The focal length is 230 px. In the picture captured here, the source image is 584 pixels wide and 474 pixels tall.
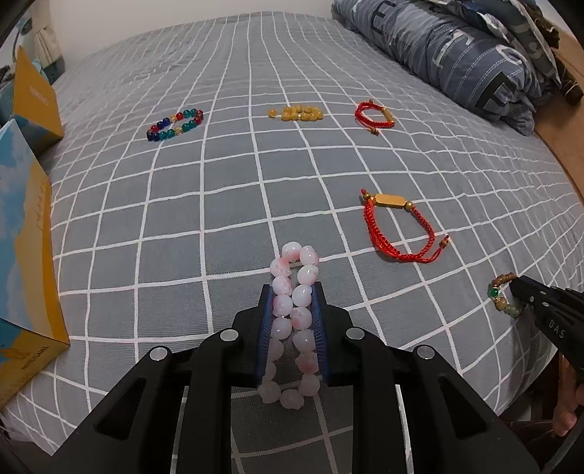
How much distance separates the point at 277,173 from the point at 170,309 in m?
0.13

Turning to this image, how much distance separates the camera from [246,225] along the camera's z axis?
0.536 feet

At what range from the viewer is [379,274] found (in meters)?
0.15

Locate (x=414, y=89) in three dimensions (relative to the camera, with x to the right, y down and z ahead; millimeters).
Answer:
(280, -337, 394)

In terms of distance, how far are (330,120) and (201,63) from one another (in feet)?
1.32

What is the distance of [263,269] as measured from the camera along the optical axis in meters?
0.15

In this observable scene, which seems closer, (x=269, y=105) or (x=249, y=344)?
(x=249, y=344)

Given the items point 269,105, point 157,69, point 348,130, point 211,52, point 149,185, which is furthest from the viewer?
point 211,52

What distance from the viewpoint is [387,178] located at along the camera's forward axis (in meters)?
0.20

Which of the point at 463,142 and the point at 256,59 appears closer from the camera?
the point at 463,142

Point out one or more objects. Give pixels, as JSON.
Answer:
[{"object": "pink bead bracelet", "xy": [293, 321]}]

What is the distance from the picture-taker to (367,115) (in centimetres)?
26.6

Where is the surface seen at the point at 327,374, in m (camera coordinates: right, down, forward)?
(0.011, 0.044, 0.064)

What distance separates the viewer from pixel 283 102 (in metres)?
0.27

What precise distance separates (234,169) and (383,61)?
67.7 cm

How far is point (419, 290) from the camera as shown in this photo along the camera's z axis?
14.5 centimetres

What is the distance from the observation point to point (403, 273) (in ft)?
0.50

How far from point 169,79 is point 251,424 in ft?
1.80
